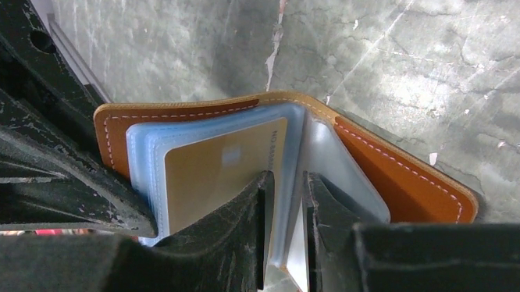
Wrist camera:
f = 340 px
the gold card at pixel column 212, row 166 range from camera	129 mm
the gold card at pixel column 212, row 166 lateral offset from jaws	Left by 28 mm
